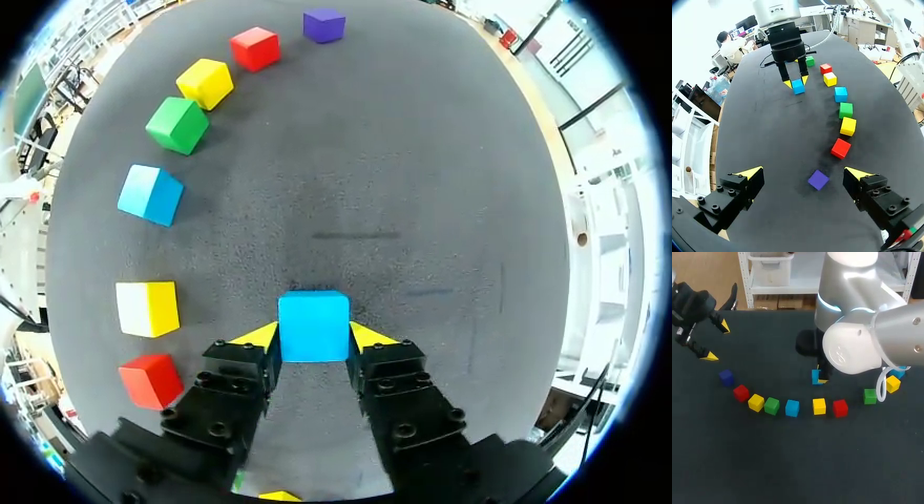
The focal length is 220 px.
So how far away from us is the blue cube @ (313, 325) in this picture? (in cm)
8.5 centimetres.
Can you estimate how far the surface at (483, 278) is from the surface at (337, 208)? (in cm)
11.7 centimetres.
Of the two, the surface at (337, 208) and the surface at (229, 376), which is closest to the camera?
The surface at (229, 376).
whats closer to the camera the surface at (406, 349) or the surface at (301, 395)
The surface at (406, 349).
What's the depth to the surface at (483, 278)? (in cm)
12.8 centimetres.
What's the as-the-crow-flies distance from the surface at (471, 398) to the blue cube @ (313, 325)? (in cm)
15.8 centimetres.
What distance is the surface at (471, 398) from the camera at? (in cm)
11.6 centimetres.
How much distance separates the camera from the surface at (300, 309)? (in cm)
8.7 centimetres.
